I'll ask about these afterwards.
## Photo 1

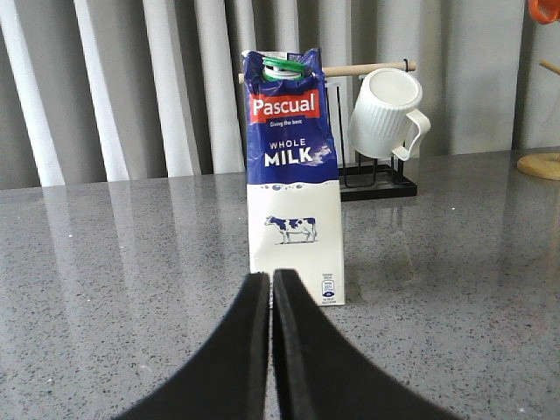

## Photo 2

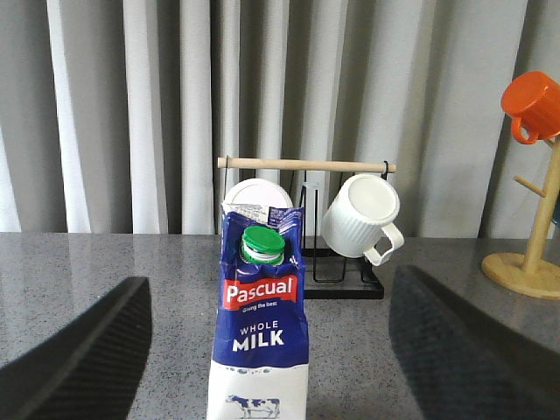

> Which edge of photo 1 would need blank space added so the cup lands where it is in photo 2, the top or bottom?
top
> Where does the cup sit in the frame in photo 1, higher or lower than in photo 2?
higher
